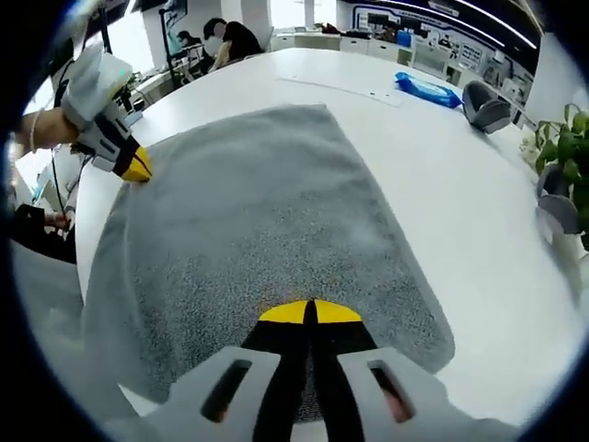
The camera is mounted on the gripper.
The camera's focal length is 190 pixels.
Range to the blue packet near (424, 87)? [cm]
33.0 cm
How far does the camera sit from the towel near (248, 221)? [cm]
15.5 cm
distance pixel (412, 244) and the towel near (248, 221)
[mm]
137 mm
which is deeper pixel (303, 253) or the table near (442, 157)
the table near (442, 157)
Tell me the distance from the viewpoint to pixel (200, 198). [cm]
17.3 cm
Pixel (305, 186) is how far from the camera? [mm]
175 mm
